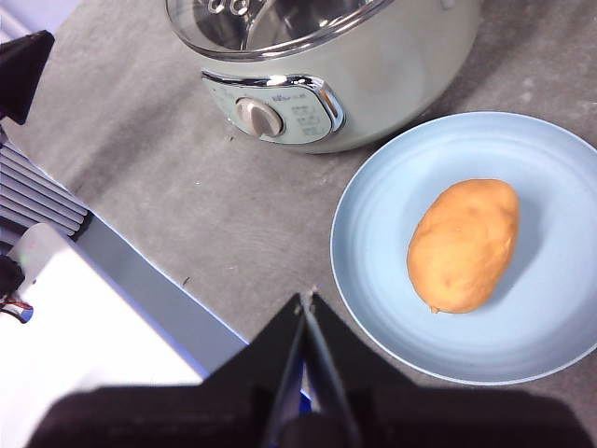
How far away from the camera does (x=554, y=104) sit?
335 mm

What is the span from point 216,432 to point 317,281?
29.6 cm

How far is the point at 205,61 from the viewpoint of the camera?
316 mm

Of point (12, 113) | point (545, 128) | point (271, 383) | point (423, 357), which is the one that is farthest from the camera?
point (12, 113)

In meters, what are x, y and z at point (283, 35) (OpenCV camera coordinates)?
(-0.023, -0.184, 0.416)

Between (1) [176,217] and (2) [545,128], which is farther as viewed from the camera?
(1) [176,217]

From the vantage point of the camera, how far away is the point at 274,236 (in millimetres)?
381

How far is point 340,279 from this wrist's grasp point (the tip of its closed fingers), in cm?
19.1

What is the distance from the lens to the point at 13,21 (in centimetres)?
116.3

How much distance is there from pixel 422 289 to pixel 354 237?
8.5 cm

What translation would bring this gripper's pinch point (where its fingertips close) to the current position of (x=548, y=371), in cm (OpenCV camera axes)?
(14.3, 6.2, 11.5)

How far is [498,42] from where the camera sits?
378mm

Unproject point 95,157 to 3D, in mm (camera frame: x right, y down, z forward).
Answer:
(-260, -81, 523)

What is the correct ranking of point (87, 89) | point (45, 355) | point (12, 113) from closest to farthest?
point (12, 113), point (45, 355), point (87, 89)

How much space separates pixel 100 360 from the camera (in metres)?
0.41

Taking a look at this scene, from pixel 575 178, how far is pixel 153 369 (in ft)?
1.24

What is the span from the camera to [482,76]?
370 millimetres

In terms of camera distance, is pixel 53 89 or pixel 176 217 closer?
pixel 176 217

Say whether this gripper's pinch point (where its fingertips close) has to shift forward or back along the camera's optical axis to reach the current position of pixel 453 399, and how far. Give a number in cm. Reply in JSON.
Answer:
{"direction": "back", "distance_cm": 7.7}

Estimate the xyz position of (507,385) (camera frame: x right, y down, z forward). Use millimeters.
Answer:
(127, 103, 266)

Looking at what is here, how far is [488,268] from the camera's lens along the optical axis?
0.839 feet

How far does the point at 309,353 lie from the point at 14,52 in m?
0.37

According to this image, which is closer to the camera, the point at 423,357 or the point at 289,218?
the point at 423,357

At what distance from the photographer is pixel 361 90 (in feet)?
0.99

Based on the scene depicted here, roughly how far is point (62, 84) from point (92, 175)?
0.21 metres

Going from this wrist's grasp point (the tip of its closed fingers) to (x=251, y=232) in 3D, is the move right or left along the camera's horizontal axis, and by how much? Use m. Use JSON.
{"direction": "left", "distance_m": 0.051}

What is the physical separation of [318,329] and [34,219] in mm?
1544
